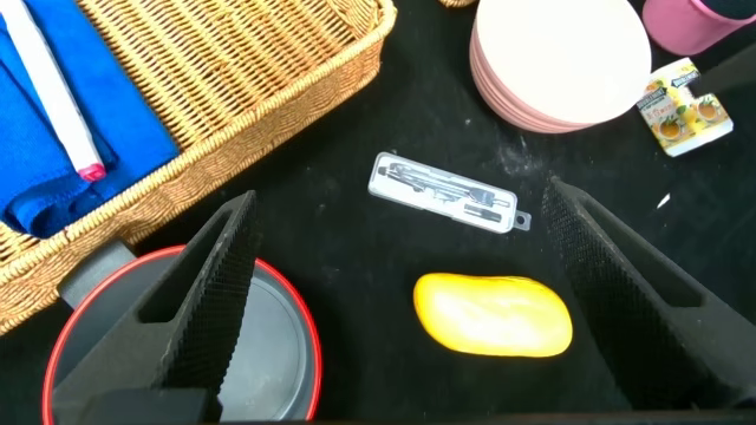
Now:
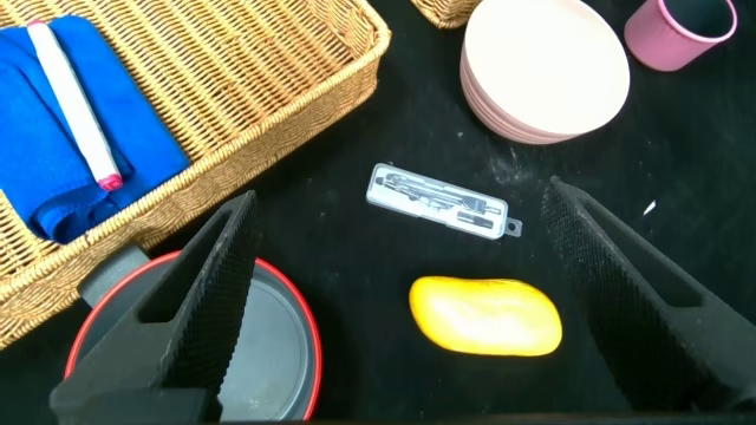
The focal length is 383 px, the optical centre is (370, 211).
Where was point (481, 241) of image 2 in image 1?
[488, 235]
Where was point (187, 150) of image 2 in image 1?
[176, 137]
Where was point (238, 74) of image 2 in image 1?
[230, 54]
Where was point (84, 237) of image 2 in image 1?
[63, 233]
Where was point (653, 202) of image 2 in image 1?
[668, 195]
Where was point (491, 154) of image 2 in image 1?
[501, 142]
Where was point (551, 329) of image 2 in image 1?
[561, 330]
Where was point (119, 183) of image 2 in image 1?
[102, 173]
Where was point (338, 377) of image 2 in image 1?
[338, 377]
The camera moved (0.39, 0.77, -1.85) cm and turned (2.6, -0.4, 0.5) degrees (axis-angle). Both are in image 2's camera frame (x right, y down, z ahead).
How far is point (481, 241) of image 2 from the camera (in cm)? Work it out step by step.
Same point in image 1: (488, 235)
Lens distortion: small
Corrected for the turn = (488, 235) rotated by (-2.6, 0.4, -0.5) degrees = (492, 252)
Disparity in x = 492 − 481 = 11 px
Pixels from centre = 492 − 370 = 122 px
Depth = (focal length × move right − pixels from centre × move ahead) / disparity = (383 × 0.39 − 122 × (-1.85)) / 11 = (149.37 − (-225.7)) / 11 = 375.07 / 11 = 34.1 cm
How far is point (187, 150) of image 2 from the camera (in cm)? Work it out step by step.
Same point in image 1: (176, 137)
Lens distortion: small
Corrected for the turn = (176, 137) rotated by (-2.6, 0.4, -0.5) degrees = (180, 157)
Disparity in x = 180 − 187 = -7 px, too small to triangulate
Estimated depth ≈ 32.1 cm
